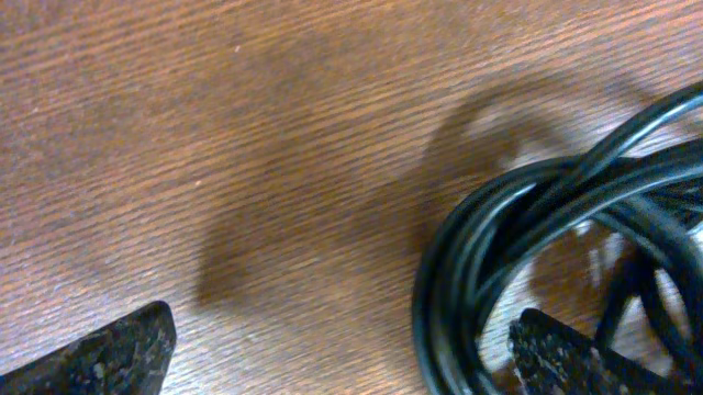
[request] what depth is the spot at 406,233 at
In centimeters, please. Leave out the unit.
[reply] 11.3
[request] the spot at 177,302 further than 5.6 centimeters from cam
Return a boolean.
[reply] True
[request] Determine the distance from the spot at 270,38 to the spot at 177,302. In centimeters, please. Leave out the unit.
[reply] 8.4
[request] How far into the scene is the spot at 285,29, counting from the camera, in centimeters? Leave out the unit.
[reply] 10.6
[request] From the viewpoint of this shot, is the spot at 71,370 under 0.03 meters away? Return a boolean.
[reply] False
